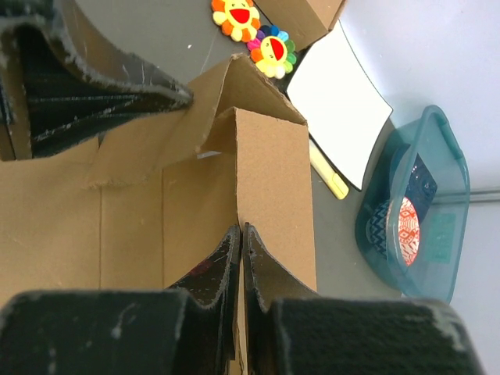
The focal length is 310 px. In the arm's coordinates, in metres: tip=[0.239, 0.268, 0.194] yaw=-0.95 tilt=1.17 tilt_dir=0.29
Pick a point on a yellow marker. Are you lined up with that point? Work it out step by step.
Yellow marker: at (333, 181)
Going straight down, the gripper lands at: (127, 238)
Gap right in the image: about 0.301 m
Gap up in the image: about 0.094 m
Image right, in the arm's axes = (cos(yaw), sin(yaw)) = (cos(-0.95), sin(-0.95)) = (0.582, -0.813)
Image up, in the arm's axes = (-sin(yaw), cos(yaw)) = (0.813, 0.582)
Move = gap right * image right + gap up * image up = 0.301 * (0.582, -0.813) + 0.094 * (0.813, 0.582) = (0.252, -0.190) m
New position = tip + move = (0.239, 0.268) + (0.252, -0.190) = (0.491, 0.078) m
Length of the move = sqrt(0.252^2 + (-0.190)^2) = 0.316 m
Lined up (within 0.02 m)? 0.316 >= 0.02, so no
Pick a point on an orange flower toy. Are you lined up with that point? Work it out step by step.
Orange flower toy: at (237, 16)
Going straight down, the gripper lands at: (127, 238)
Gap right in the image: about 0.100 m
Gap up in the image: about 0.273 m
Image right, in the arm's axes = (cos(yaw), sin(yaw)) = (cos(-0.95), sin(-0.95)) = (0.582, -0.813)
Image up, in the arm's axes = (-sin(yaw), cos(yaw)) = (0.813, 0.582)
Move = gap right * image right + gap up * image up = 0.100 * (0.582, -0.813) + 0.273 * (0.813, 0.582) = (0.280, 0.078) m
New position = tip + move = (0.239, 0.268) + (0.280, 0.078) = (0.519, 0.346) m
Length of the move = sqrt(0.280^2 + 0.078^2) = 0.291 m
Lined up (within 0.02 m)? 0.291 >= 0.02, so no
